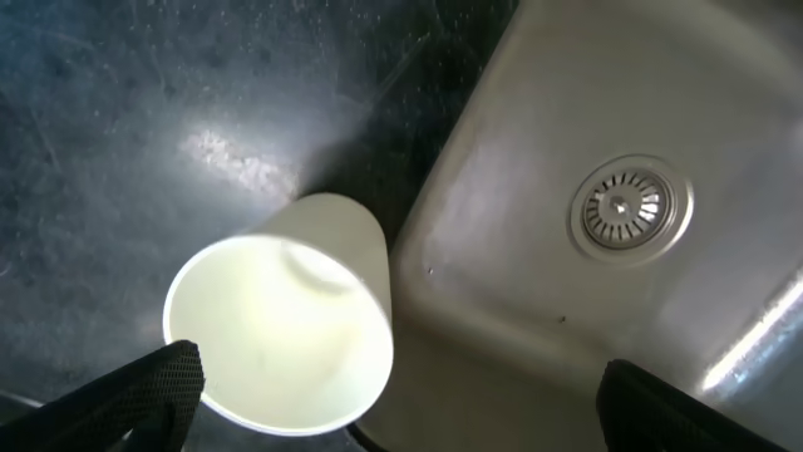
Moving straight along its axis, the tool tip reaches the level of the white cup @ (291, 338) after 6.3 cm.
Compared with the jaws, the white cup @ (291, 338) is off to the left.
